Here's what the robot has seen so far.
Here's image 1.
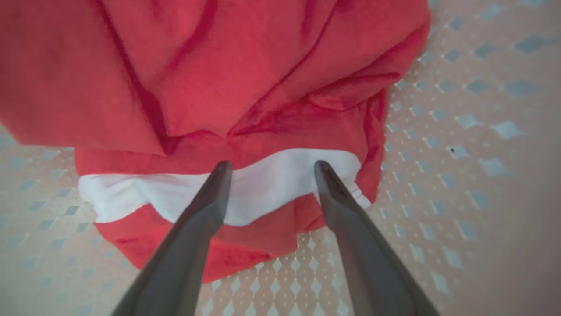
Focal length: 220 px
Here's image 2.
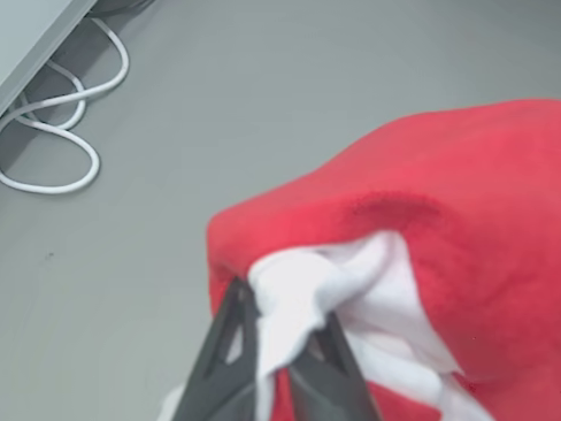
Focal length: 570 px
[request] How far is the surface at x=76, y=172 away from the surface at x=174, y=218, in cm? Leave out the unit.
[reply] 14
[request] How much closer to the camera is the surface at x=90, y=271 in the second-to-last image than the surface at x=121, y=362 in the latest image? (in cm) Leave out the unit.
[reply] 36
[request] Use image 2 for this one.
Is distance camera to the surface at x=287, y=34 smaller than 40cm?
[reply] No
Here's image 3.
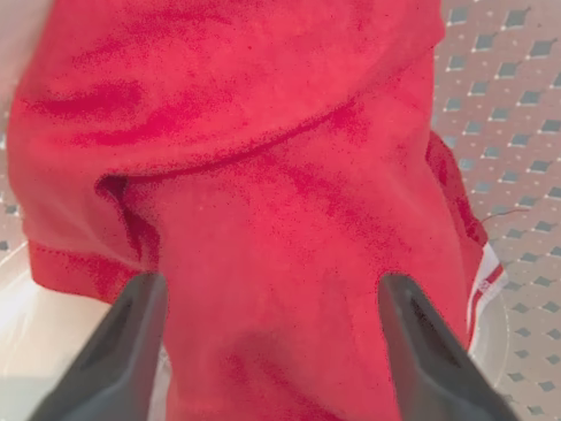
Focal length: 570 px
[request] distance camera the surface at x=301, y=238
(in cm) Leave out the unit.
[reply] 14
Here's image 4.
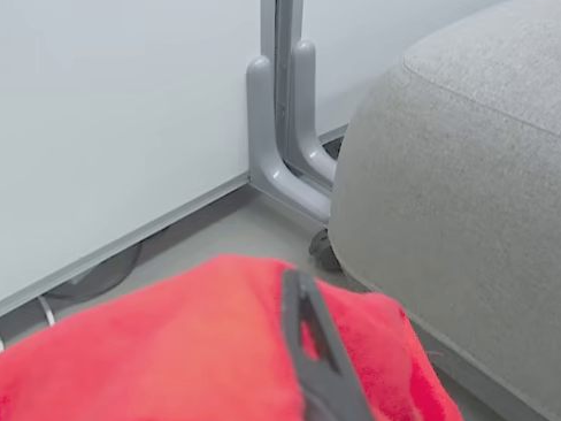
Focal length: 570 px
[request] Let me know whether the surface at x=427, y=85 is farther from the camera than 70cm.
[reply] No
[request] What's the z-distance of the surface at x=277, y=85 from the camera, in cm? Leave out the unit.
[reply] 81
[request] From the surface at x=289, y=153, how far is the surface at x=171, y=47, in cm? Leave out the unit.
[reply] 29
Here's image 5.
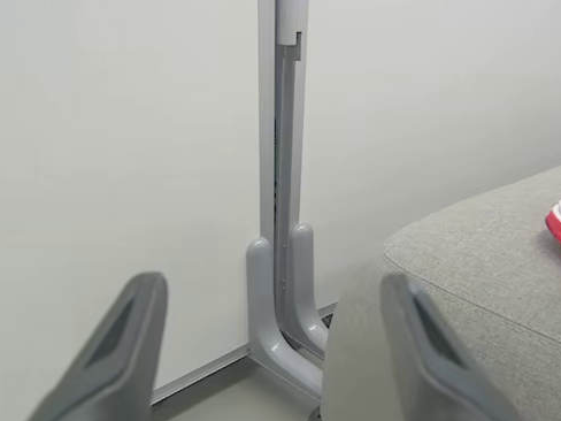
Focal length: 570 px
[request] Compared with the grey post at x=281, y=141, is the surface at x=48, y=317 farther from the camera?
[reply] No
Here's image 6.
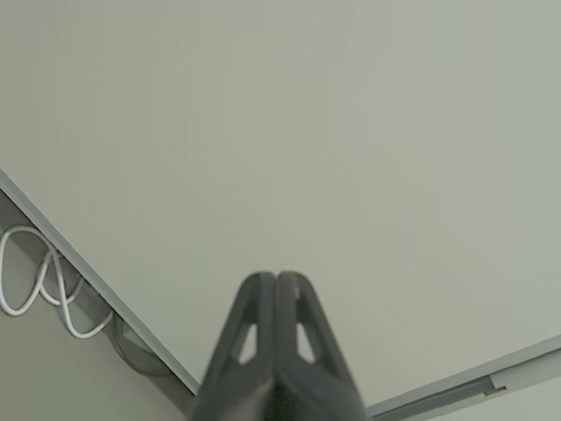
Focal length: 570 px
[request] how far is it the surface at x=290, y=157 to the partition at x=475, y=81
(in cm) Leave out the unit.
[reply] 24
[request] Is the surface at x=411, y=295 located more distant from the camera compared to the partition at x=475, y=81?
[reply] Yes
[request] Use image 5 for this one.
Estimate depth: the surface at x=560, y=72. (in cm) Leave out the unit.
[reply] 118
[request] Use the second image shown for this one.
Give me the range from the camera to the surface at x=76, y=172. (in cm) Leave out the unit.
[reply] 58
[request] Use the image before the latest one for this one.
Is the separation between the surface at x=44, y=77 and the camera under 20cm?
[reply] No
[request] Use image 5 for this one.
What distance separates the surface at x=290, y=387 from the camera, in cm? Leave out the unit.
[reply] 84
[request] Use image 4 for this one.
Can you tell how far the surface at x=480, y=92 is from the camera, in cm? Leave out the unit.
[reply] 45
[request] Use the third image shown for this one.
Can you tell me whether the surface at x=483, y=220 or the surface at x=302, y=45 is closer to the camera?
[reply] surface at x=302, y=45
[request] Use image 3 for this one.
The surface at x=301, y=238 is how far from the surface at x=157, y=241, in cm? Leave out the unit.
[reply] 4
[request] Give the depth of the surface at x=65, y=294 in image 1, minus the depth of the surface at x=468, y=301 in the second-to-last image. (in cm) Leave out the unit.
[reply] -33
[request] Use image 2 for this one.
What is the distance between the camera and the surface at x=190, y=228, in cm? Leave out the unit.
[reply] 51
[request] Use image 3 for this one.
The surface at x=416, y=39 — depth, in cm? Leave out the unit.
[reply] 15
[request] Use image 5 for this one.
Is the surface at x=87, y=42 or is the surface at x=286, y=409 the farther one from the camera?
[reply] surface at x=286, y=409
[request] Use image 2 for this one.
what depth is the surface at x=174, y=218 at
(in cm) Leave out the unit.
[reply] 52
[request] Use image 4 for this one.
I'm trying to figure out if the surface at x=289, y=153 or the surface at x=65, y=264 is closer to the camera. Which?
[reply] surface at x=65, y=264
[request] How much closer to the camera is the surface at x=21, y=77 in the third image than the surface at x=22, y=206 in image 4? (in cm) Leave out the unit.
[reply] 45
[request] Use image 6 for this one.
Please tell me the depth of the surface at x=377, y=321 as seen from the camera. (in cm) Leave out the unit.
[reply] 83
